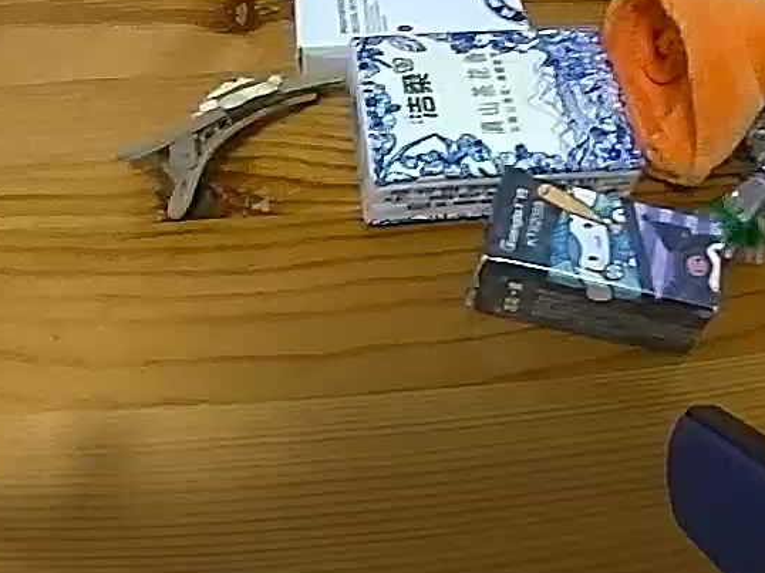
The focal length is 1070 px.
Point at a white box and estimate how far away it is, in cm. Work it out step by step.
Position in the image: (341, 2)
Edge pixels: (294, 20), (524, 7)
Apparent size = √((524 − 294)² + (20 − 7)²) = 230 px
Physical size ≈ 6.1 cm
Distance = focal length × physical size ÷ apparent size = 1070 × 6.1 ÷ 230 = 28.4 cm
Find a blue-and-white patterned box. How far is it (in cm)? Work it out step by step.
Position in the image: (452, 111)
Edge pixels: (355, 131), (626, 115)
Apparent size = √((626 − 355)² + (131 − 115)²) = 271 px
Physical size ≈ 6.3 cm
Distance = focal length × physical size ÷ apparent size = 1070 × 6.3 ÷ 271 = 24.9 cm
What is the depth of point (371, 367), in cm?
22.3
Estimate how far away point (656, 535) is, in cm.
19.6
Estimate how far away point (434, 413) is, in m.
0.21
